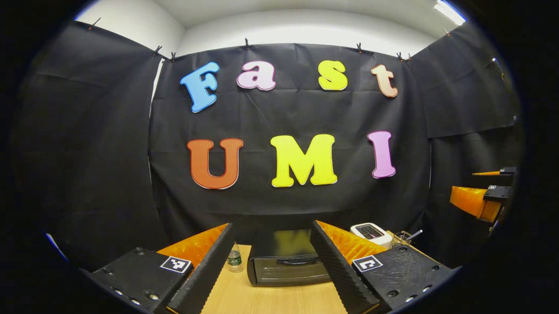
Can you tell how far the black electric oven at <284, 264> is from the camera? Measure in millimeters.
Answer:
Around 403 millimeters.
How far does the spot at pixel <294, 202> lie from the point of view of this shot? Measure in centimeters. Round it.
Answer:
Around 87 centimeters.
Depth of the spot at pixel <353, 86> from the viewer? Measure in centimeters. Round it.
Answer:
Around 89 centimeters.
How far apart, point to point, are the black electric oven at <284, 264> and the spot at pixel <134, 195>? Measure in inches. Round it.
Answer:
Around 33 inches.
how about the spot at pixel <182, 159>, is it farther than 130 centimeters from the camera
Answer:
No.
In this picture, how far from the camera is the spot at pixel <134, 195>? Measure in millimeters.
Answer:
Around 647 millimeters.
